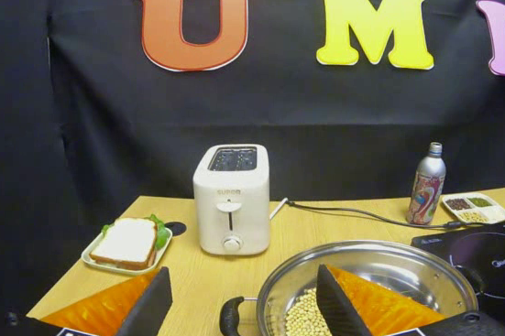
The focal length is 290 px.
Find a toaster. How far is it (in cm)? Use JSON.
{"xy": [231, 178], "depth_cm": 42.8}
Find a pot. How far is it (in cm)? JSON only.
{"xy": [389, 265], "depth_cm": 34.1}
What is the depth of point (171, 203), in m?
0.63
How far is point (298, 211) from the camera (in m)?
0.61
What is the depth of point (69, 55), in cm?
61.7
